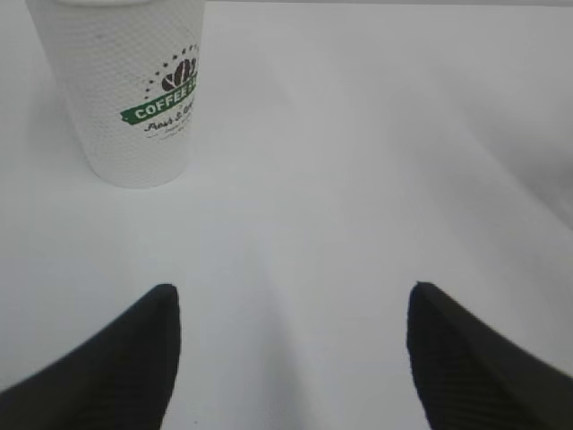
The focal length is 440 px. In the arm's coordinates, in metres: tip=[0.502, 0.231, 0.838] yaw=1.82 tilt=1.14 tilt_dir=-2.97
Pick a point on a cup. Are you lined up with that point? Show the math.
Cup: at (125, 89)
Going straight down, the gripper lands at: (257, 417)
Offset right in the image ≈ -0.073 m
Offset up in the image ≈ 0.108 m
Image right, in the arm's axes = (cos(yaw), sin(yaw)) = (cos(1.82), sin(1.82)) = (-0.247, 0.969)
Image up, in the arm's axes = (-sin(yaw), cos(yaw)) = (-0.969, -0.247)
Move = offset right × image right + offset up × image up = -0.073 × (-0.247, 0.969) + 0.108 × (-0.969, -0.247) = (-0.087, -0.097) m
New position = tip + move = (0.502, 0.231) + (-0.087, -0.097) = (0.415, 0.134) m
Length of the move = √((-0.087)² + (-0.097)²) = 0.130 m
Lined up (within 0.02 m)? 0.130 ≥ 0.02, so no
